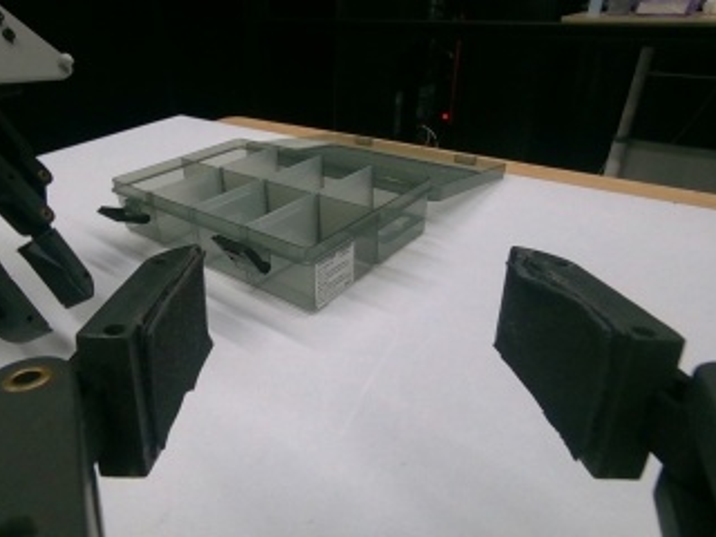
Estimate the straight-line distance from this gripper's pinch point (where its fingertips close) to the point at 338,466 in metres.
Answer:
0.101

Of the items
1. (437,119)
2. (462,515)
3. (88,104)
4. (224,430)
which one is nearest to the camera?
(462,515)

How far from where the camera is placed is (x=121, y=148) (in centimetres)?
55.5

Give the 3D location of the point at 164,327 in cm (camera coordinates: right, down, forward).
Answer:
(-3.0, 0.9, 7.4)

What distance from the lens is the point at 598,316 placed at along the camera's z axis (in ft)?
0.263

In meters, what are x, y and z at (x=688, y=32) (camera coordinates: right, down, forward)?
(0.607, -0.437, 0.953)

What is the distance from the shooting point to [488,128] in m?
1.790

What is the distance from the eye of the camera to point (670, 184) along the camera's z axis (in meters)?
1.557

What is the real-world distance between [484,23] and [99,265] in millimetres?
1075

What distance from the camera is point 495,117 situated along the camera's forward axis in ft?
5.764

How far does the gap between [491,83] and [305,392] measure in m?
1.731

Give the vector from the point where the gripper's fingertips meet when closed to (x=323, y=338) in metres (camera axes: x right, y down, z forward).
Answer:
(-0.017, 0.030, 0.139)

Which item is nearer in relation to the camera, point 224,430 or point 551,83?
point 224,430

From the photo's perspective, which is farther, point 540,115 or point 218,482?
point 540,115

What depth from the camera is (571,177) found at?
505 mm

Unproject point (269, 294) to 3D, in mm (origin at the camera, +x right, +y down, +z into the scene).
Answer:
(-53, 15, 286)

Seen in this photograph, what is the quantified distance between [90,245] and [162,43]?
0.999 metres

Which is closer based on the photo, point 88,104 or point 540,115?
point 88,104

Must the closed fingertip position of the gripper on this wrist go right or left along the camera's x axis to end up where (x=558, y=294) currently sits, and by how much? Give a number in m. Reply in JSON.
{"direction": "right", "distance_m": 0.036}

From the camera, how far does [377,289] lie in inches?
11.50

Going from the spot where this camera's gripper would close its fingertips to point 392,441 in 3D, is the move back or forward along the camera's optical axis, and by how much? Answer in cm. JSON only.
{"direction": "forward", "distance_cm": 8.3}

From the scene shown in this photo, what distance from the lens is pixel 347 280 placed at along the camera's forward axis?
11.25 inches

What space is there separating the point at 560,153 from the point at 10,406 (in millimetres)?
1931

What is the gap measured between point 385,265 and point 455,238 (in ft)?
0.208

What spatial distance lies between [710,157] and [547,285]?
1.711 m

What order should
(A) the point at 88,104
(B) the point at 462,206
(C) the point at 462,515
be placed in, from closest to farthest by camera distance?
1. (C) the point at 462,515
2. (B) the point at 462,206
3. (A) the point at 88,104

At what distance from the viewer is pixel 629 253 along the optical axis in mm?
329
